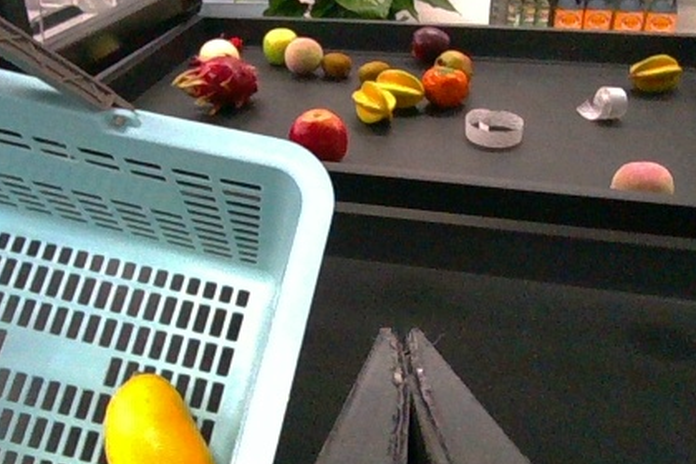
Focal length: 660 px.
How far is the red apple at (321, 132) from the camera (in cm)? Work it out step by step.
True size ≈ 9.3 cm
Edges: (298, 117), (347, 148)
Apparent size = √((347 - 298)² + (148 - 117)²) = 58 px
Distance from the camera = focal length × true size / apparent size = 660 × 9.3 / 58 = 105.8 cm
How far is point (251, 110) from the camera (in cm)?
126.8
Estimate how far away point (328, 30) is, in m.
1.585
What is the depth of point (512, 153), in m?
1.098
